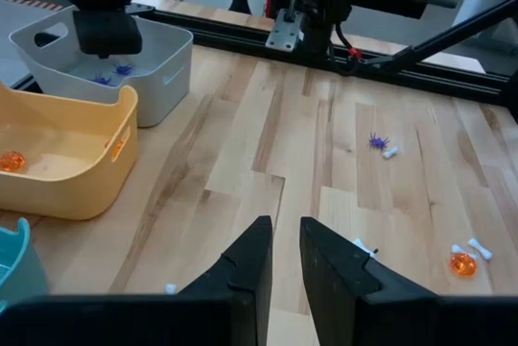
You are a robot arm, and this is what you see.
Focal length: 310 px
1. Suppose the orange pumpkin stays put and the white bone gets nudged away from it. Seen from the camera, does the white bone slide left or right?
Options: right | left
right
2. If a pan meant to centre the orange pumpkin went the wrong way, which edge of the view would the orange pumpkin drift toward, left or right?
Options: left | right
left
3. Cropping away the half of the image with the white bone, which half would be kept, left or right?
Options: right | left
left
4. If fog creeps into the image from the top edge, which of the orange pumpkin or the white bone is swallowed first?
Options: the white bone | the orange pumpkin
the orange pumpkin
